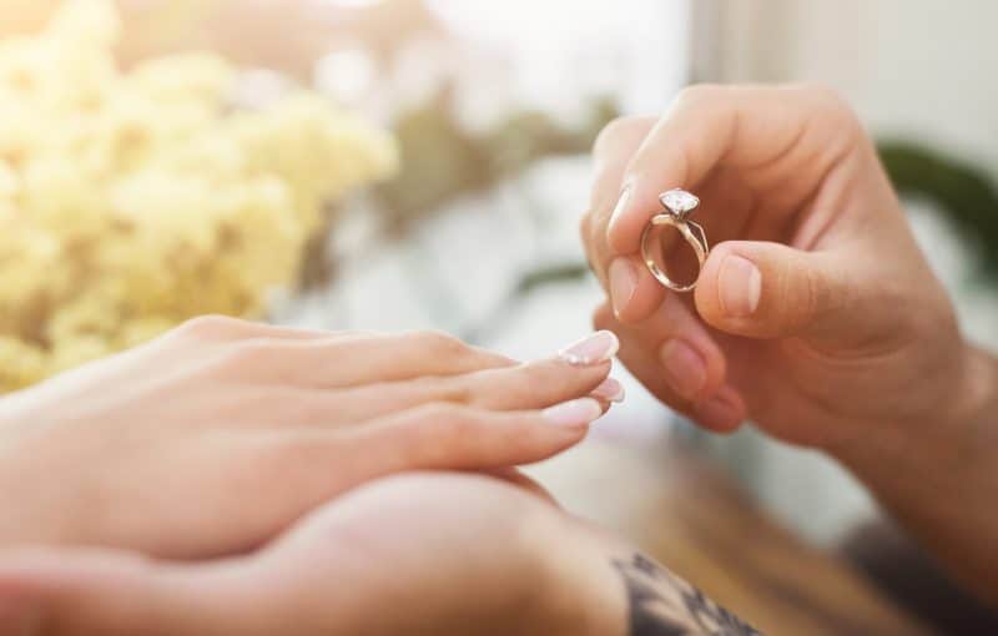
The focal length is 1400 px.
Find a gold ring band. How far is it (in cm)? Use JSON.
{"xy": [684, 227], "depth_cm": 36.9}
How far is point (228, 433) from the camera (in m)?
0.325
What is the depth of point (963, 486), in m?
0.477
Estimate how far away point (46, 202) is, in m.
0.393
